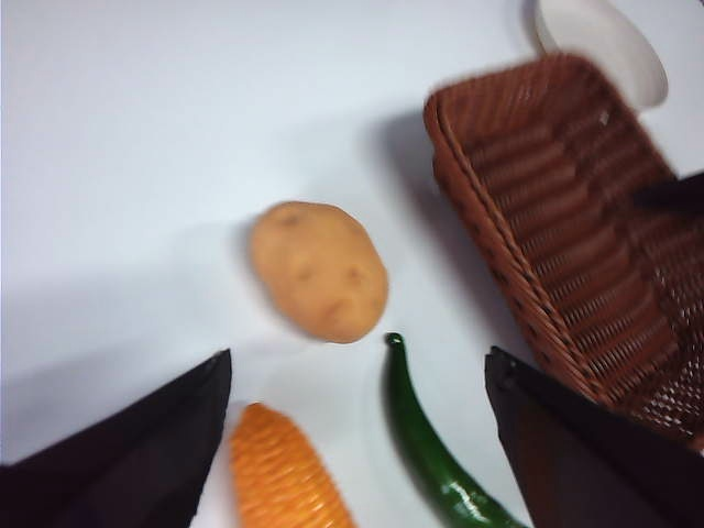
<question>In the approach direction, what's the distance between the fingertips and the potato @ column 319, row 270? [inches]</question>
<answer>The potato @ column 319, row 270: 5.1 in.</answer>
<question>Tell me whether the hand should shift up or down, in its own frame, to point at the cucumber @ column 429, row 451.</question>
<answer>The gripper should go down.</answer>
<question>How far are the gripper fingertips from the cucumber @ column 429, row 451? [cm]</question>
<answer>17.7 cm.</answer>
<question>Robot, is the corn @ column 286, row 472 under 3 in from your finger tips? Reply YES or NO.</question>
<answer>NO</answer>
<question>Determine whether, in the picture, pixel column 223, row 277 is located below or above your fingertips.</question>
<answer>In the picture, pixel column 223, row 277 is above the fingertips.</answer>
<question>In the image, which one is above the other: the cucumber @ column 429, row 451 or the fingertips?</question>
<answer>The fingertips appear above the cucumber @ column 429, row 451 in the image.</answer>
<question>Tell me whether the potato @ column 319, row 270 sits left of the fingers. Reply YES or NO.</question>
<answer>YES</answer>
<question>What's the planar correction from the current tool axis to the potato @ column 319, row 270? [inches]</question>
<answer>You'd move 0.8 in left and 0.9 in down.</answer>
